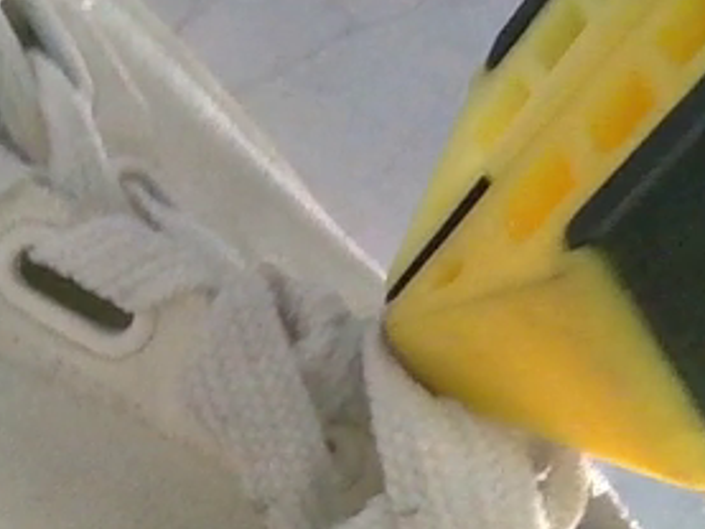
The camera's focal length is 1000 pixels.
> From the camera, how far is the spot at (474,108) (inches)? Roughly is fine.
Roughly 5 in from the viewpoint.
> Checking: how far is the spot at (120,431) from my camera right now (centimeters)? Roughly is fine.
Close to 14 cm.
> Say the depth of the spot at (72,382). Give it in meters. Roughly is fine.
Close to 0.14 m.
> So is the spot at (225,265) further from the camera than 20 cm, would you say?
No.
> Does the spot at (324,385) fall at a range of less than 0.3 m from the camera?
Yes.
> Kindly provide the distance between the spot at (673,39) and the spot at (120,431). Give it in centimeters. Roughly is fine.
Straight line: 9 cm.
